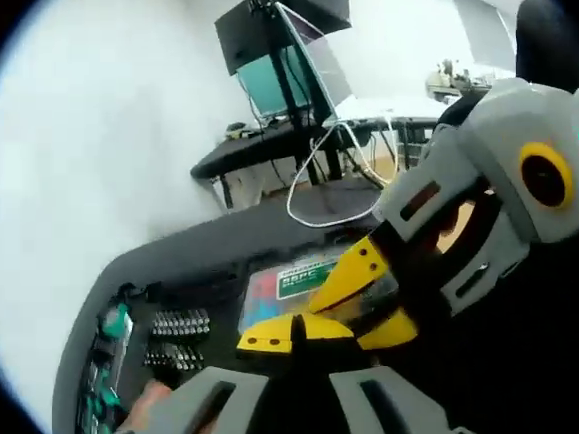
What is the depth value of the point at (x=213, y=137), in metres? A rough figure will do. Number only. 1.29
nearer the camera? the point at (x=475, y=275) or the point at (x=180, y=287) point at (x=475, y=275)
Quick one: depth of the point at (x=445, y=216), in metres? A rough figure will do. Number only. 0.08
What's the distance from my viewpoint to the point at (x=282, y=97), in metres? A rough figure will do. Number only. 0.74
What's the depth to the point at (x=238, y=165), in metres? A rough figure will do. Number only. 0.97
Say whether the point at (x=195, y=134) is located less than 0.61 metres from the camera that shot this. no
